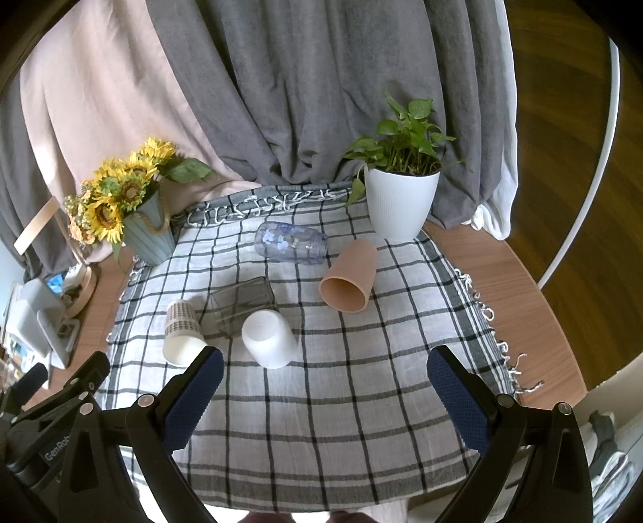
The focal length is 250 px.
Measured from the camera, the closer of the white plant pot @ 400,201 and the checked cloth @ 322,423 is the checked cloth.
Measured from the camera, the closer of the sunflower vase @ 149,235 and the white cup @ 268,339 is the white cup.
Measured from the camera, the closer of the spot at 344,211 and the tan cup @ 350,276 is the tan cup @ 350,276.
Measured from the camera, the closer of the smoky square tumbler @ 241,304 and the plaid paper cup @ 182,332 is the plaid paper cup.
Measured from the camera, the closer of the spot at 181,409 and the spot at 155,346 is the spot at 181,409.
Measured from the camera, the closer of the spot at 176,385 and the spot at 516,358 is the spot at 176,385.
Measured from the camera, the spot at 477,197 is 42 cm away.
